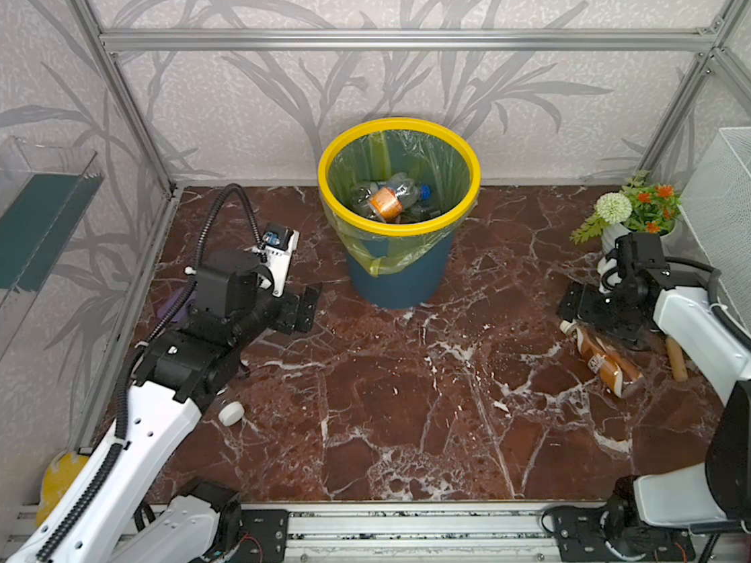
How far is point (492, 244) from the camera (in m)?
1.130
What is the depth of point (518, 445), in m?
0.844
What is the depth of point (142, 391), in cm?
48.5
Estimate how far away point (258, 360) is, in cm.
94.2
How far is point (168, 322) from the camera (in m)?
0.556
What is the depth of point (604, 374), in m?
0.894
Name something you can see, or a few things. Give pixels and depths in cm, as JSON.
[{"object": "blue bin yellow rim", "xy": [394, 265], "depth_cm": 82.5}]
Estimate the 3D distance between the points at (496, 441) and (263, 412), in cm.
41.0
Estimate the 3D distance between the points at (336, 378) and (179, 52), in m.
0.725
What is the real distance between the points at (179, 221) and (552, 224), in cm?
88.0
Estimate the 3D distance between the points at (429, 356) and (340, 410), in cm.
19.4
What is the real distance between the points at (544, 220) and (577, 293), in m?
0.366
